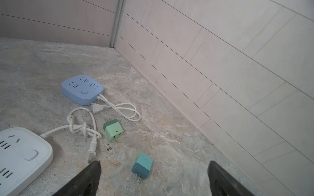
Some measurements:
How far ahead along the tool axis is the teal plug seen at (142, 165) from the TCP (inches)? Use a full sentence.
The fingertips would come level with the teal plug seen at (142, 165) after a forward move of 4.8 inches.
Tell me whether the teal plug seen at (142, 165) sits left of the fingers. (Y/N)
Y
